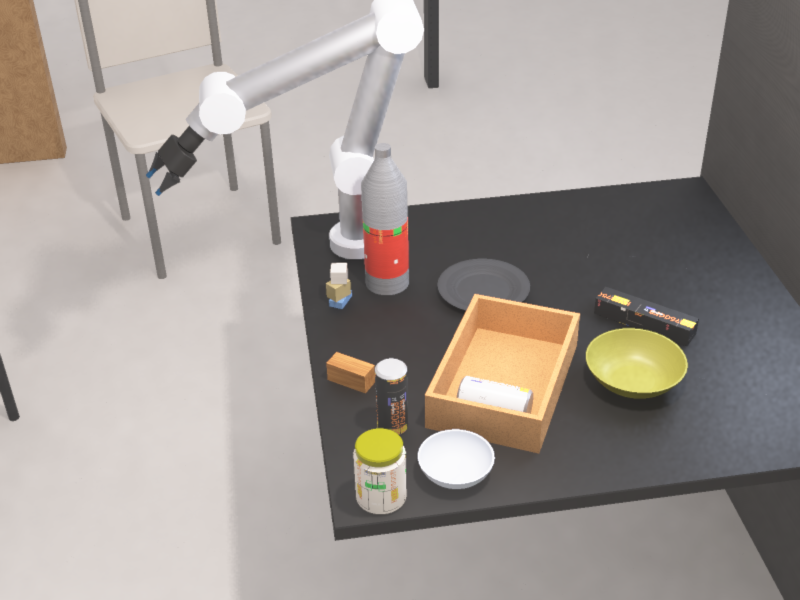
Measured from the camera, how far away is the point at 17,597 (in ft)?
7.869

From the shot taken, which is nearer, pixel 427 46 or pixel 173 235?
pixel 173 235

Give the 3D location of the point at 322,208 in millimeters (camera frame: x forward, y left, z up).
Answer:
(3660, 258, 305)

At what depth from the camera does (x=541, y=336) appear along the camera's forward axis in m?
2.059

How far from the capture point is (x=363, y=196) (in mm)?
2086

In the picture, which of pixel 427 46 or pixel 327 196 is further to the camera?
pixel 427 46

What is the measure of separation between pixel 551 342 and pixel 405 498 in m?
0.481

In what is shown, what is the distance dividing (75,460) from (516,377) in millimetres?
1292

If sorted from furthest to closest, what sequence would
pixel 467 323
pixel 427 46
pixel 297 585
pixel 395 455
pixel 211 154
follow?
pixel 427 46, pixel 211 154, pixel 297 585, pixel 467 323, pixel 395 455

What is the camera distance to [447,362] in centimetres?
191.1

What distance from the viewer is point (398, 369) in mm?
1804

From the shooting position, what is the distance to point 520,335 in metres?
2.075

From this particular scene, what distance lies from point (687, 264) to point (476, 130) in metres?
1.925

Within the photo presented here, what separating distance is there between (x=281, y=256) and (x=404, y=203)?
1397 mm

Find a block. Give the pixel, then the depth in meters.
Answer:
[338,290], 2.139 meters

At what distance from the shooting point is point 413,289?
7.248 feet

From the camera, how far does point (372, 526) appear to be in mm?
1718

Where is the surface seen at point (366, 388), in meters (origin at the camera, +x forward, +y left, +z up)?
(1.958, 0.060, -0.158)
